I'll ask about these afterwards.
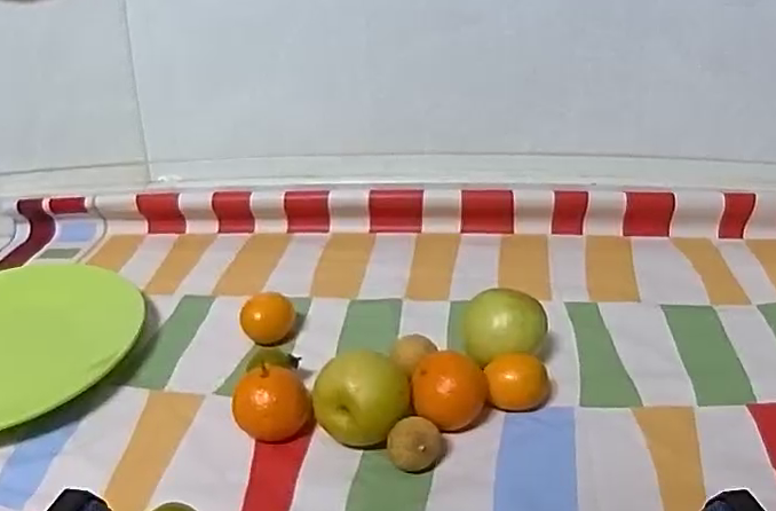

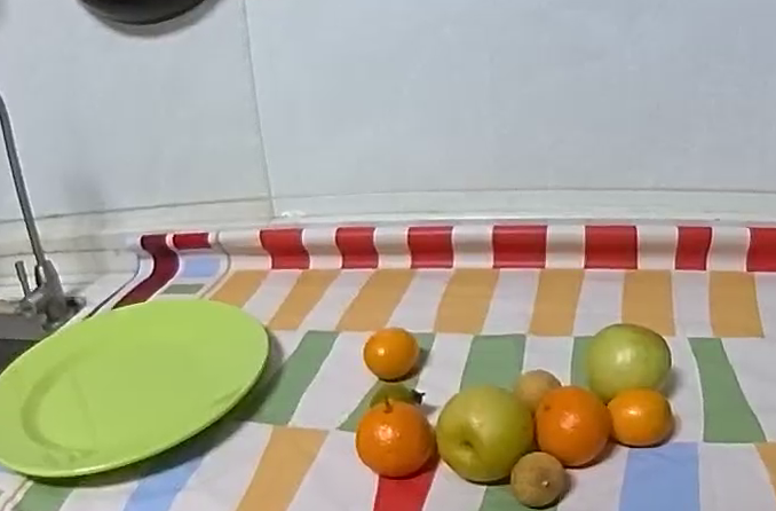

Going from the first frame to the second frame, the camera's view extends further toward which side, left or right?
left
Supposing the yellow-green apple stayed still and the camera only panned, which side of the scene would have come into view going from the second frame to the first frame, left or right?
right
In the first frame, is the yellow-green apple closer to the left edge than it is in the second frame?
yes
